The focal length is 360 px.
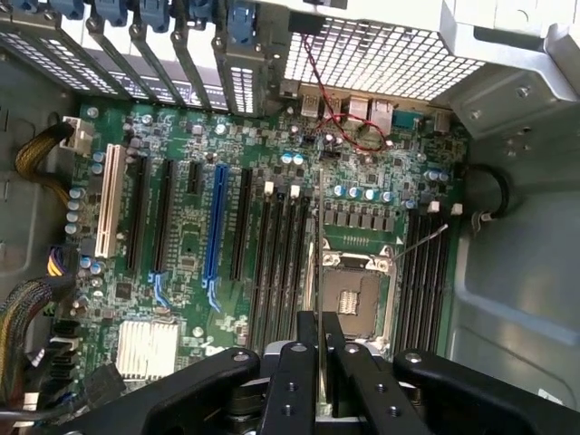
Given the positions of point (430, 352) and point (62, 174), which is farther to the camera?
point (62, 174)

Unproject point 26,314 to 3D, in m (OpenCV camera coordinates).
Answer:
(-0.150, 0.053, 0.202)

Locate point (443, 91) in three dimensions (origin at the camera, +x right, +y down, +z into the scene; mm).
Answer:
(107, -91, 247)

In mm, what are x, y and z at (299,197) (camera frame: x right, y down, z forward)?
(8, -20, 293)

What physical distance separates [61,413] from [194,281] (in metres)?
0.119

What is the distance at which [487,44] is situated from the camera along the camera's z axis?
0.553 feet

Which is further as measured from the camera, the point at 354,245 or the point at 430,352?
the point at 354,245

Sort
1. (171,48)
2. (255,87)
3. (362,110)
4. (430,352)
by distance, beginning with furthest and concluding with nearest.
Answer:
(362,110)
(255,87)
(171,48)
(430,352)

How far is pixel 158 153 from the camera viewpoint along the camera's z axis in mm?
286

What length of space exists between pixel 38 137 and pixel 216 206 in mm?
122

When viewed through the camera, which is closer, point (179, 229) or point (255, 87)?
point (255, 87)

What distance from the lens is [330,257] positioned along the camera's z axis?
295 millimetres

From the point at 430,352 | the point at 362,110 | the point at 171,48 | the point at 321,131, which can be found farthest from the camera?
the point at 321,131

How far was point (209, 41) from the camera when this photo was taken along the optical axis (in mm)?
184

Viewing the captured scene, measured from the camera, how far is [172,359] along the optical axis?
281 mm

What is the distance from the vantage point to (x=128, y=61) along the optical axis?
0.207 m

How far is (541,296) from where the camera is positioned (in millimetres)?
216

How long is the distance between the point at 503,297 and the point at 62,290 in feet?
0.974

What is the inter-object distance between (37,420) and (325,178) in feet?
0.855

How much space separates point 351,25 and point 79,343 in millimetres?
297

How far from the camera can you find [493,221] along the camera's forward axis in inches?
10.77

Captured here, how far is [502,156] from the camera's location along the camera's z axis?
264 millimetres

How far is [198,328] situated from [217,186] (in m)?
0.117
